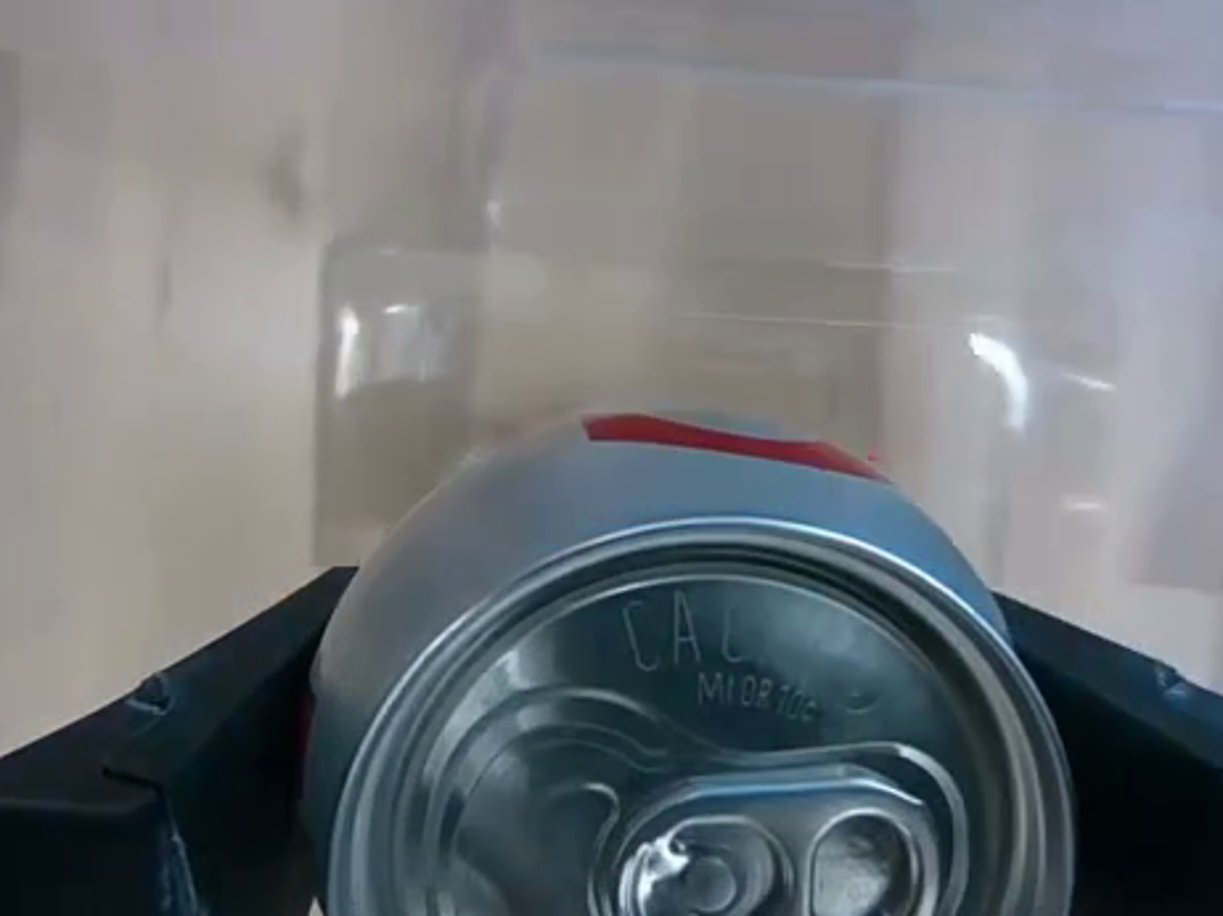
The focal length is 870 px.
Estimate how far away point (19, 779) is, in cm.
6.1
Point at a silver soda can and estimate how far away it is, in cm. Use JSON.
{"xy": [686, 726], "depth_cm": 7.3}
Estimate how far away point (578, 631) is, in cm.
7.1
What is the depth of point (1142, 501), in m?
0.232
